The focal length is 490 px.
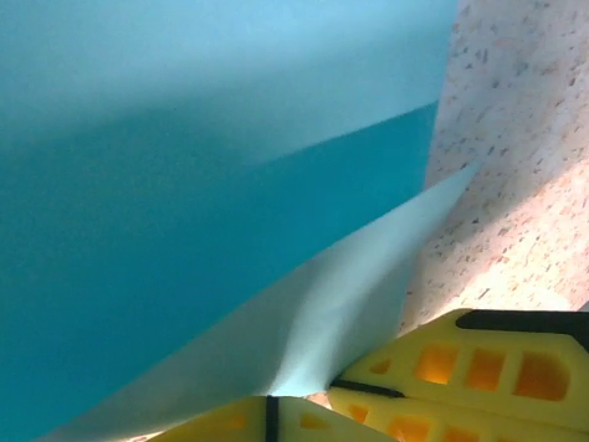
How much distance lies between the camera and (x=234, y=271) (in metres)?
0.08

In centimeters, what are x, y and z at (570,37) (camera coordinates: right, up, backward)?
(6.2, 4.1, -11.3)

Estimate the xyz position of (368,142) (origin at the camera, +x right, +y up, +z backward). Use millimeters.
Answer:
(13, 14, -86)

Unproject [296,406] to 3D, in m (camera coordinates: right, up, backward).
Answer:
(0.000, -0.032, -0.082)

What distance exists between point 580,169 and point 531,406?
3.84 inches

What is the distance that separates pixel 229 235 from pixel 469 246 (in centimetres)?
8.7

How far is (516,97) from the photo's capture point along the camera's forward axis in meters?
0.11

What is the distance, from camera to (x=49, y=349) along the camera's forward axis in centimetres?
6.4

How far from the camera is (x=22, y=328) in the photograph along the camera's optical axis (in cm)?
6.0

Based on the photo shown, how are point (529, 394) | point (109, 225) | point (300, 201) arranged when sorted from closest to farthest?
point (109, 225), point (300, 201), point (529, 394)

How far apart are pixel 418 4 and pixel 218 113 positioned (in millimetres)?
37

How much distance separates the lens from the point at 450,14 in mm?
83

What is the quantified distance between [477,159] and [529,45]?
0.03 m

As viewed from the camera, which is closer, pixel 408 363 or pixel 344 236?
pixel 344 236

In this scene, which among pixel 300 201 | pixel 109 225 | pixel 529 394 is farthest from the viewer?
pixel 529 394

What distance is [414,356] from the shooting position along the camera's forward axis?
0.12 metres

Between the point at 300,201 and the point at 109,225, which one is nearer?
the point at 109,225

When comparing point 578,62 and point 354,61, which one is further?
point 578,62

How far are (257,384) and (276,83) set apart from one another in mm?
65

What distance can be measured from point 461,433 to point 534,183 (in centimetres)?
8.0

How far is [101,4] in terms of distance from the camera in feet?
0.16

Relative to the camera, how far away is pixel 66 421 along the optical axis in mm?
73

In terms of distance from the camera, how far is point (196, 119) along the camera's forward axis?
0.06m
